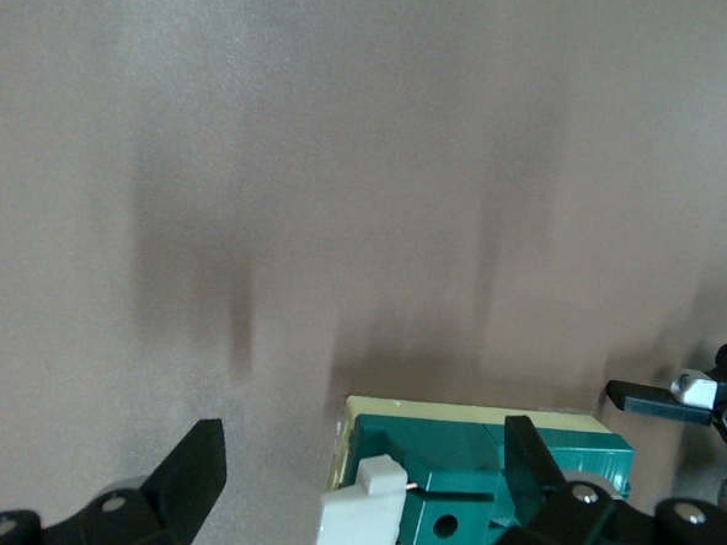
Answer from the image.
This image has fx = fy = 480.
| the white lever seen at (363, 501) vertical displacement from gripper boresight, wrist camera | down by 0.6 in |
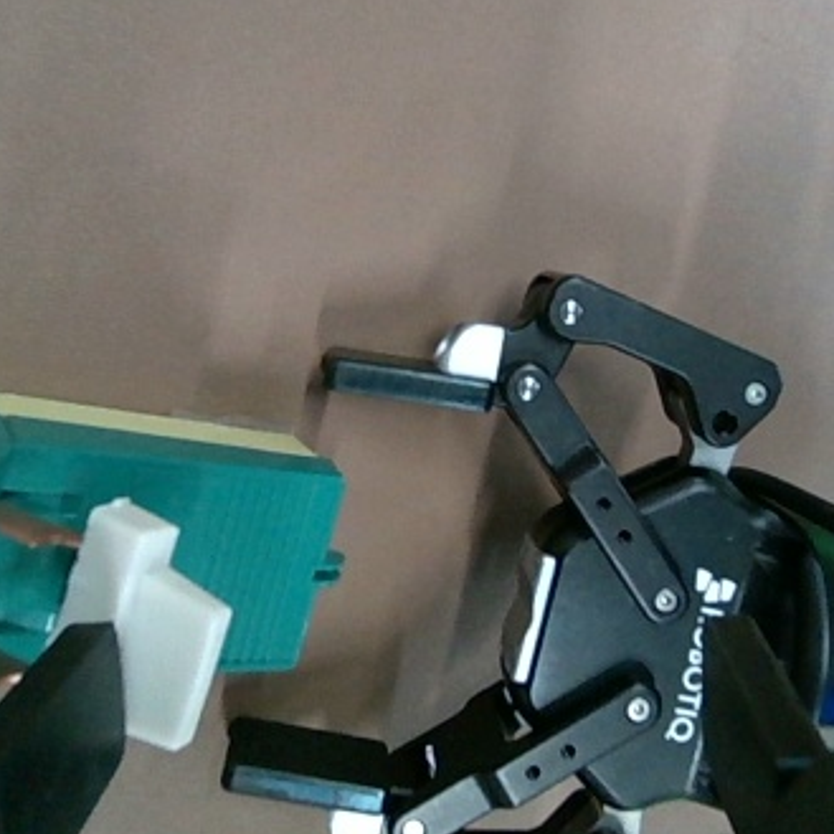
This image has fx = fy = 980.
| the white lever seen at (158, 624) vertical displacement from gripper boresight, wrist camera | up by 0.4 in |
